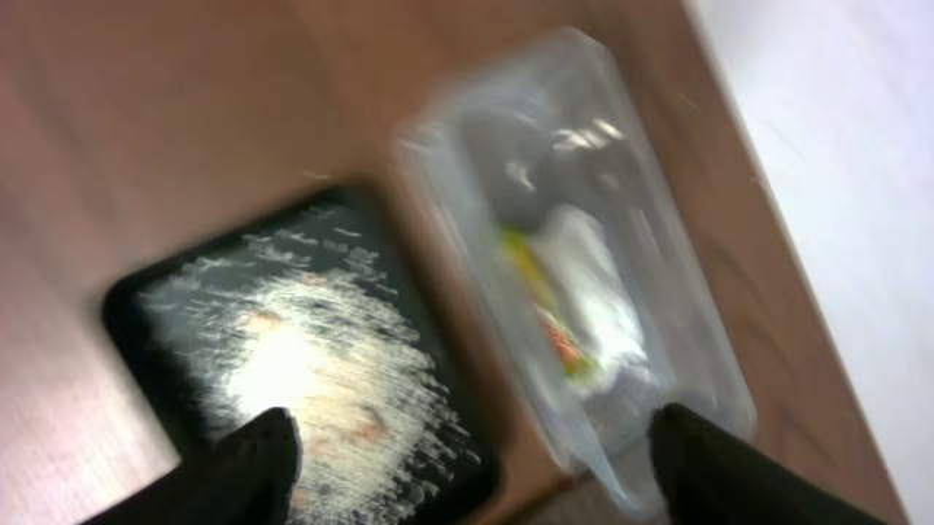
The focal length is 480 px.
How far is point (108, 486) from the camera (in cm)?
33.0
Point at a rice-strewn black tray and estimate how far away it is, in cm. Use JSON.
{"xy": [273, 320], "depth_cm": 35.9}
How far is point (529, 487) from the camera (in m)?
0.416
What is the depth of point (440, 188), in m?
0.397
